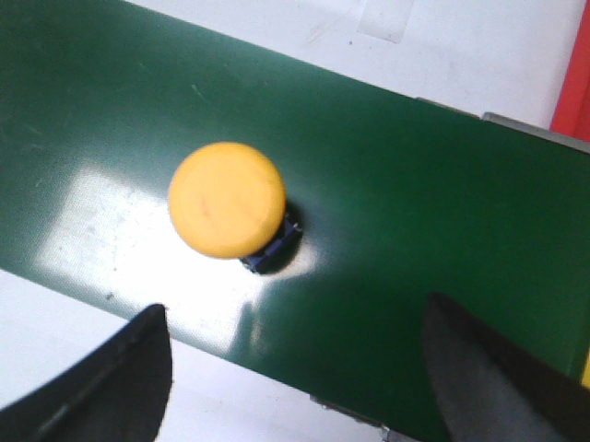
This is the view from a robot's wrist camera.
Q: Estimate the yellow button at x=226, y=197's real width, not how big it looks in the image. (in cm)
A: I'd put it at 4 centimeters.
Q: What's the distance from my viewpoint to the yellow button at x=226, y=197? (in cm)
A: It's about 15 centimeters away.
